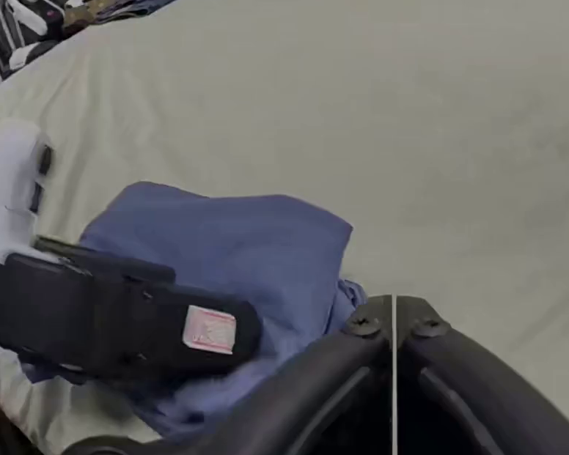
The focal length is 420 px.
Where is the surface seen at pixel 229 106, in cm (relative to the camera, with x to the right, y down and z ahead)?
(-7.1, -14.6, 50.6)

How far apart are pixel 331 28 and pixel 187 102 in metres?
0.278

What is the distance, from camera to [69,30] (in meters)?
2.718

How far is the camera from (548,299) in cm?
21.8

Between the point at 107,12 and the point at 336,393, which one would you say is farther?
the point at 107,12

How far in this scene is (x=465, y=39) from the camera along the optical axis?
48.4cm

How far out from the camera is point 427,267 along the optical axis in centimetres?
26.7

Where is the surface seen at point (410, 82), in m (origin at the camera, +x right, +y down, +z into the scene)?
(0.140, -0.163, 0.435)

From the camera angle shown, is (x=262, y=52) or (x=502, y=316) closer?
(x=502, y=316)

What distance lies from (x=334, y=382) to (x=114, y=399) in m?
0.238

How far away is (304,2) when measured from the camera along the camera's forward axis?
809 mm

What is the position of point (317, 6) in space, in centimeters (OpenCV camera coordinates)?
(5.2, -44.0, 75.7)

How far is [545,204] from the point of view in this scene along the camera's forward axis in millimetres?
263

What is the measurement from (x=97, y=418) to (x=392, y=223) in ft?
0.844

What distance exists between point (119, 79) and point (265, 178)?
0.467 meters

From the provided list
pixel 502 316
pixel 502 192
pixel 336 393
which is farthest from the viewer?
pixel 502 192

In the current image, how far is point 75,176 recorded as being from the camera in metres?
0.481

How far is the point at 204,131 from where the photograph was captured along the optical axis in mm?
476

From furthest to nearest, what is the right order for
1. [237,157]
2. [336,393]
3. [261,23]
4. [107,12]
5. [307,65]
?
[107,12]
[261,23]
[307,65]
[237,157]
[336,393]

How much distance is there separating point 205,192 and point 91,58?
67.7cm

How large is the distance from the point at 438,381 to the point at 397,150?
0.300m

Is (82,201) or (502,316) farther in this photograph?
(82,201)

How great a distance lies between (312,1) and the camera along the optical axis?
0.808 m
